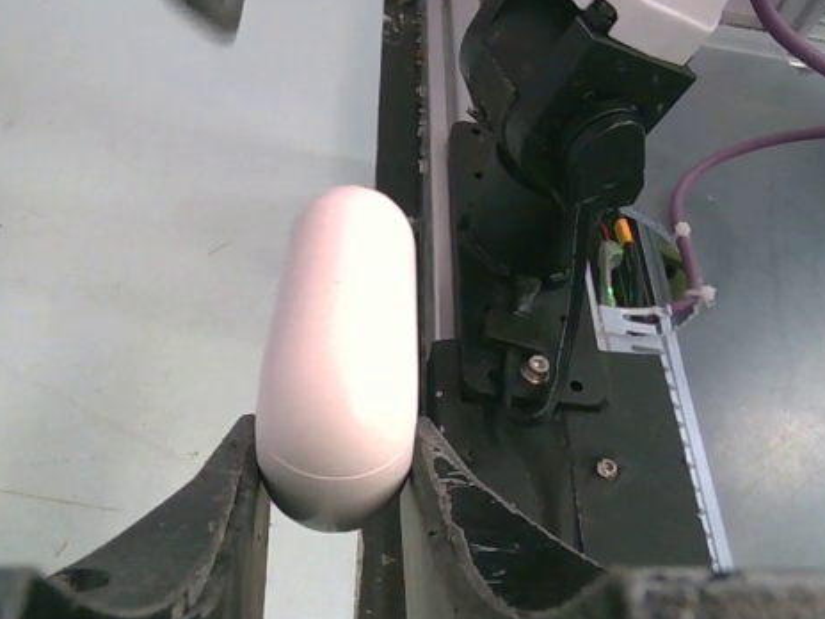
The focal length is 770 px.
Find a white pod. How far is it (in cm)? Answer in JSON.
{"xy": [336, 399], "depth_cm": 10.9}
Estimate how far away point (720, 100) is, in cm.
55.0
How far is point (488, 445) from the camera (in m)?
0.345
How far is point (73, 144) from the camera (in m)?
0.425
